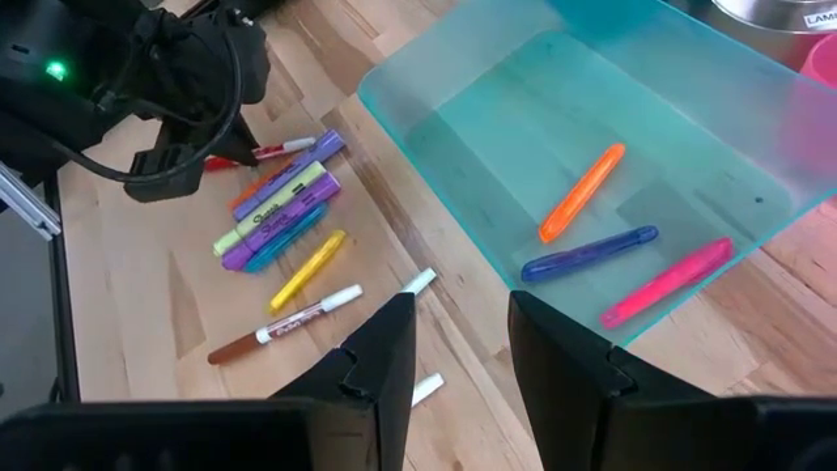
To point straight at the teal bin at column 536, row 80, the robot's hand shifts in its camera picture up.
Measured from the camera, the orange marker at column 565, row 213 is 285 millimetres away.
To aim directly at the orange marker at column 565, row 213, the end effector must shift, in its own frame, down.
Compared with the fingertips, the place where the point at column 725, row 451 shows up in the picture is lower.
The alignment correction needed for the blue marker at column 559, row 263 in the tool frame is 75 millimetres right and 58 millimetres down.
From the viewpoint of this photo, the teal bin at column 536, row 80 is 346 millimetres away.
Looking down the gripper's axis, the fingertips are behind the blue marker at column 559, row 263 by 155 millimetres.
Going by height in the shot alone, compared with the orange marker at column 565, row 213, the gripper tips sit lower.
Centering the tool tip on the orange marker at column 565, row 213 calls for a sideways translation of 83 millimetres right.
